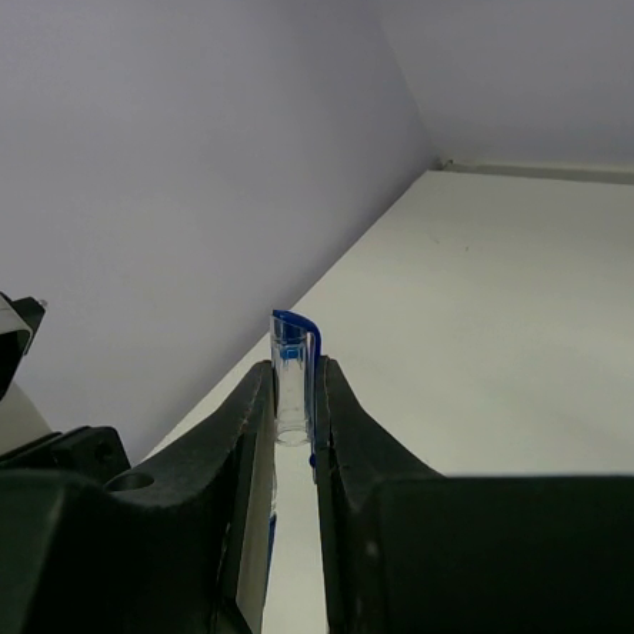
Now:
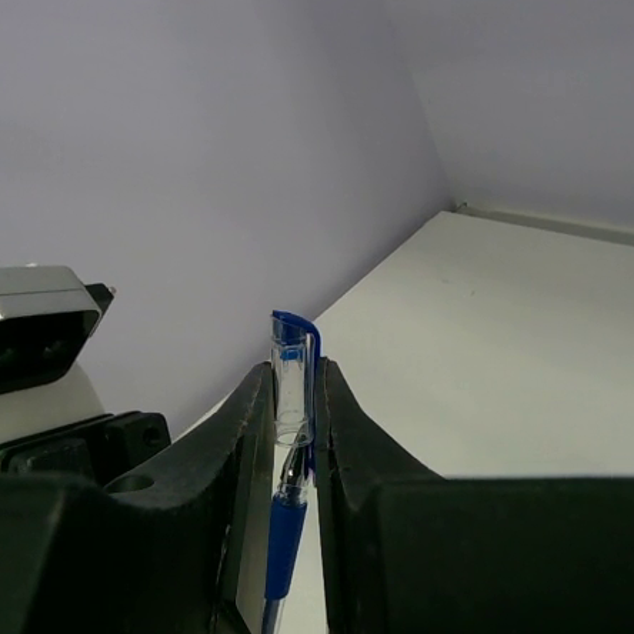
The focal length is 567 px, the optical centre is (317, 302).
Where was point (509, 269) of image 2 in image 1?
[500, 224]
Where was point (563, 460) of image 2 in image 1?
[574, 415]
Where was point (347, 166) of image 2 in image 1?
[323, 133]
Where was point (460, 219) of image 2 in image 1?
[448, 177]
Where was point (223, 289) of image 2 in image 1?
[205, 273]
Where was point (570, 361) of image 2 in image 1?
[572, 312]
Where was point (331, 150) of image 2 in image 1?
[305, 118]
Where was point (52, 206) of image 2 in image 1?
[12, 200]
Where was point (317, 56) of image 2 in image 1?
[280, 19]
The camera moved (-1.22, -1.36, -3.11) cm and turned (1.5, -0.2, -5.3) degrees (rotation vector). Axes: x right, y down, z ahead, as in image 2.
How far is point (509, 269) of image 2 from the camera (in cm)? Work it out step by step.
Match in image 1: (500, 224)
Lens distortion: small
Without the rotation = (500, 224) rotated by (-1.5, 0.2, 5.3) degrees = (507, 256)
Disparity in y = 256 − 269 = -13 px
Pixels from centre = 256 − 302 = -46 px
Depth = (focal length × move down − pixels from centre × move ahead) / disparity = (567 × (-1.36) − (-46) × (-3.11)) / (-13) = (-771.12 − 143.06) / (-13) = -914.18 / (-13) = 70.3 cm
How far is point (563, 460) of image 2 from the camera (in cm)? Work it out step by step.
Match in image 1: (574, 415)
Lens distortion: small
Without the rotation = (574, 415) rotated by (-1.5, 0.2, 5.3) degrees = (566, 454)
Disparity in y = 454 − 460 = -6 px, too small to triangulate
Depth ≈ 47.2 cm
